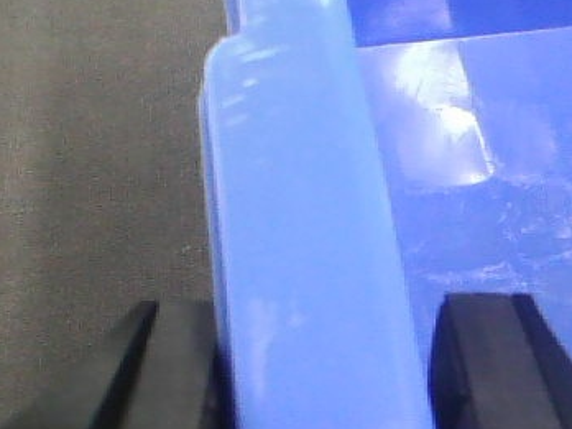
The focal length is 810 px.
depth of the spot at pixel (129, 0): 62.0 centimeters.
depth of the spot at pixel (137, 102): 56.8 centimeters.
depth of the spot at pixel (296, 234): 9.8 centimeters.
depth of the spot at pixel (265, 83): 10.9 centimeters.
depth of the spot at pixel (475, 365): 9.0 centimeters.
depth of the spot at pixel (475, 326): 9.7 centimeters.
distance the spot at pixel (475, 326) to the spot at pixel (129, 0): 57.1 centimeters.
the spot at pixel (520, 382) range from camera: 8.8 centimeters.
